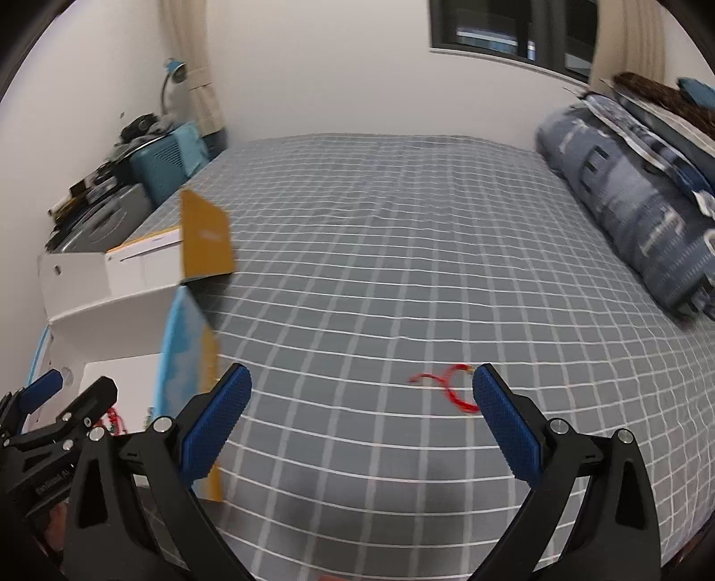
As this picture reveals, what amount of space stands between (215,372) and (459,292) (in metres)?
0.382

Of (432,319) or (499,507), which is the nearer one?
(499,507)

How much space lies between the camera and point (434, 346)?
351 millimetres

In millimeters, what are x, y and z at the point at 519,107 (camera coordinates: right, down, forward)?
(622, -735, 796)

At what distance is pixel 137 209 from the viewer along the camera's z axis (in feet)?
2.404

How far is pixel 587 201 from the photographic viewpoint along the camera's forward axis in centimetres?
61.7

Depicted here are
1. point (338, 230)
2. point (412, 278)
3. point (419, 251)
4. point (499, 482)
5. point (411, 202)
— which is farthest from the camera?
point (411, 202)

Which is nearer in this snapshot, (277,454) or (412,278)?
(277,454)

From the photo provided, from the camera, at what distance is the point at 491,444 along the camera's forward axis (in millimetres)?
244

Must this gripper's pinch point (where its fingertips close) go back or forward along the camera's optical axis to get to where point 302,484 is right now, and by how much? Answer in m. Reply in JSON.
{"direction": "forward", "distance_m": 0.097}

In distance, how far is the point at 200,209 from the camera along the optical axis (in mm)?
337

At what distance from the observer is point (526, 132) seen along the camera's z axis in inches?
33.86

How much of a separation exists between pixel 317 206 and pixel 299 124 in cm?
63.8

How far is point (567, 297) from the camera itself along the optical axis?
400 mm

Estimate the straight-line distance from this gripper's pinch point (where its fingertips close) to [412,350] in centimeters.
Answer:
22.9

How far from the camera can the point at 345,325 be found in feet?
1.262

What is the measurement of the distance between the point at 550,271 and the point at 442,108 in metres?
0.807

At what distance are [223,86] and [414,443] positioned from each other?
4.823ft

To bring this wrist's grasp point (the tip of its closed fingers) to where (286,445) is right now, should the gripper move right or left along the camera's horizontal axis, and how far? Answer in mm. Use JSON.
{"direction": "left", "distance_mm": 87}

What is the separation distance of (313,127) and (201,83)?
0.595 metres

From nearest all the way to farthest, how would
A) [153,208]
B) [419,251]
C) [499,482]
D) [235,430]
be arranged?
[499,482], [235,430], [419,251], [153,208]

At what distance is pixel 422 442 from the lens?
10.07 inches

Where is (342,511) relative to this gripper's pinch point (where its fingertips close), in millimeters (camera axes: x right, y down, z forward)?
(-23, 179, 76)

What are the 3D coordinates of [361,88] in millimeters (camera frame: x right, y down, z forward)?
(-14, -807, 884)

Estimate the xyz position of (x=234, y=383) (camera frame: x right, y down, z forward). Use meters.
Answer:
(-0.051, 0.036, 0.095)

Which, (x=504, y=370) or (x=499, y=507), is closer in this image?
(x=499, y=507)

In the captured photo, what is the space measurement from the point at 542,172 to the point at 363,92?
752mm
